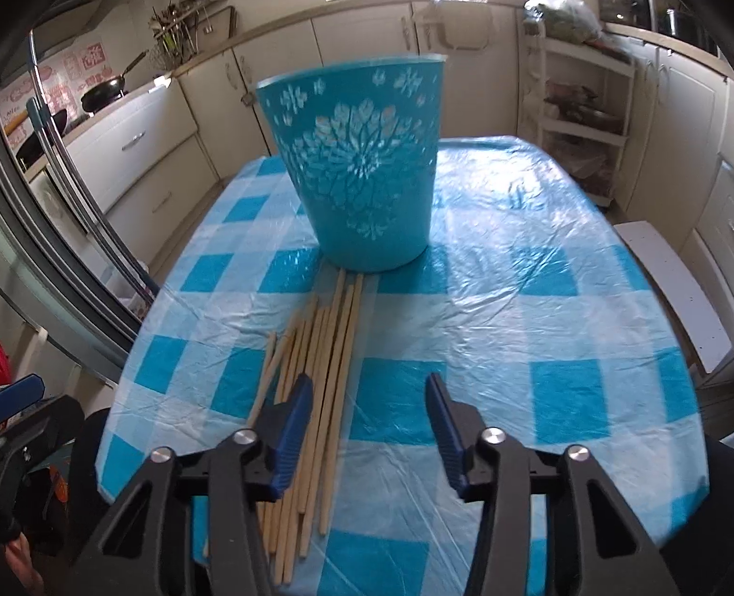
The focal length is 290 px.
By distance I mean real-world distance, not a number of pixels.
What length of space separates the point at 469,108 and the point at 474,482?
121.2cm

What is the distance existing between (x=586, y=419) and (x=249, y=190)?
1.515ft

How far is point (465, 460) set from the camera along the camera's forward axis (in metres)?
0.069

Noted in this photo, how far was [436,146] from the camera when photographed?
0.180m

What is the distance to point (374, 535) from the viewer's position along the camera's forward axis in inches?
4.67

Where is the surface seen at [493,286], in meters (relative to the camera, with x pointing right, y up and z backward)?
(0.098, 0.010, -0.212)

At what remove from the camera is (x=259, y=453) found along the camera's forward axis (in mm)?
72

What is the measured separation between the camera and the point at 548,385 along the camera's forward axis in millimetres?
154

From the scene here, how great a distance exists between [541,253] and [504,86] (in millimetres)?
1007

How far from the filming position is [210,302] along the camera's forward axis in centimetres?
25.7

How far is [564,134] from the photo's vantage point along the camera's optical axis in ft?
2.364

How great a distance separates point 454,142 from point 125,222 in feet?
3.866

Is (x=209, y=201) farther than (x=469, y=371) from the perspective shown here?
Yes

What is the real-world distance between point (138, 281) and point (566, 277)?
2.506 ft

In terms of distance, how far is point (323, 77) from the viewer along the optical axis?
118 millimetres

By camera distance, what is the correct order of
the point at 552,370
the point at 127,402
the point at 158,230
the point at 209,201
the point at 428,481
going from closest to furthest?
the point at 428,481 < the point at 552,370 < the point at 127,402 < the point at 158,230 < the point at 209,201

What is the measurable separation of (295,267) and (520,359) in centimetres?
20.4

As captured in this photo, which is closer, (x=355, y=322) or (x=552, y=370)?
(x=552, y=370)

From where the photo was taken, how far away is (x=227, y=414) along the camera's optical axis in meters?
0.181

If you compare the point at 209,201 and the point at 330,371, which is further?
the point at 209,201

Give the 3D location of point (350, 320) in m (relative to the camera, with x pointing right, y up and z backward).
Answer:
(-0.012, -0.016, -0.216)

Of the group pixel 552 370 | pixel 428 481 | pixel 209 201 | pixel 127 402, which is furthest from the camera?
pixel 209 201

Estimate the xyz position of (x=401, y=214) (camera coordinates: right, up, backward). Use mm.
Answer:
(24, 59, -200)
